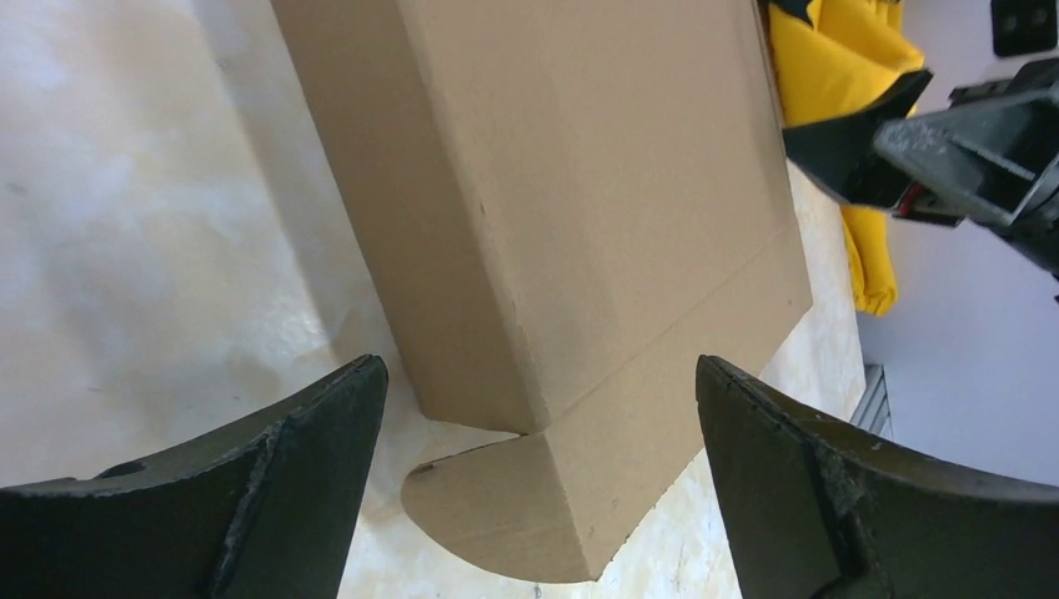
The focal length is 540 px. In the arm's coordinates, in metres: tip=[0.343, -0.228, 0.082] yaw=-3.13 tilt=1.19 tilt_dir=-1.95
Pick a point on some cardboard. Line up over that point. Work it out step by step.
Cardboard: at (550, 131)
Going straight down, the gripper lands at: (477, 371)
Error right in the picture ≈ 0.013 m
Error up in the picture ≈ 0.078 m
Picture right, in the arm's axes = (cos(yaw), sin(yaw)) = (cos(-3.13), sin(-3.13)) = (-1.000, -0.012)
Picture up, in the arm's axes = (-sin(yaw), cos(yaw)) = (0.012, -1.000)
Move = error right × picture right + error up × picture up = 0.013 × (-1.000, -0.012) + 0.078 × (0.012, -1.000) = (-0.012, -0.078) m
New position = tip + move = (0.343, -0.228) + (-0.012, -0.078) = (0.331, -0.306) m
Distance to move = √((-0.012)² + (-0.078)²) = 0.079 m
Lined up to begin with (within 0.02 m)? 0.079 ≥ 0.02, so no
